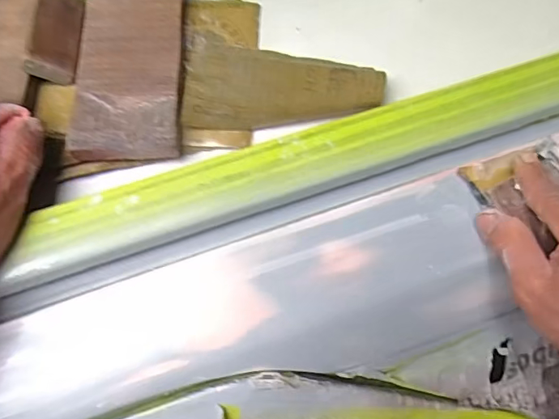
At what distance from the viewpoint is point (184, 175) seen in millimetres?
326

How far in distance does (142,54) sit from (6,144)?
0.391 feet

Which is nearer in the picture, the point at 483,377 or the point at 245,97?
the point at 245,97

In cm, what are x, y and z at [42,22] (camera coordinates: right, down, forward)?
(-17.8, -14.1, 35.7)

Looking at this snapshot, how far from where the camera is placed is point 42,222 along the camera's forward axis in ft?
1.02

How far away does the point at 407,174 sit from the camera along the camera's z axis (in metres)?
0.35

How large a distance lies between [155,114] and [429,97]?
0.672 ft

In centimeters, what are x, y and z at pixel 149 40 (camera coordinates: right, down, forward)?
(-10.0, -13.0, 36.6)

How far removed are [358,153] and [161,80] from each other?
0.15 meters

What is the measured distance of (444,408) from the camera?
0.40m

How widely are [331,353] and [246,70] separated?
0.707ft

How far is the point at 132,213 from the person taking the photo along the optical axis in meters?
0.31

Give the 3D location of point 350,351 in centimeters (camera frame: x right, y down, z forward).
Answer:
(5.2, 10.5, 35.1)

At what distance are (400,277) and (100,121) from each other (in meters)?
0.24

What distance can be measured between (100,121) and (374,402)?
296 mm

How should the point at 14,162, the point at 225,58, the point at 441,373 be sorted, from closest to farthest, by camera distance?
the point at 14,162 → the point at 225,58 → the point at 441,373

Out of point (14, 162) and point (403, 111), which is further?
point (403, 111)

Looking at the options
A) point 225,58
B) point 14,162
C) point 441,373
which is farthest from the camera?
point 441,373

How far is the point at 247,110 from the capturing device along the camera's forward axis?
35.1 cm

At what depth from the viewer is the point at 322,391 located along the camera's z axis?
346 millimetres

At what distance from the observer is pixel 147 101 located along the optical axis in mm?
346

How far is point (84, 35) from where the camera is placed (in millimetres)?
368
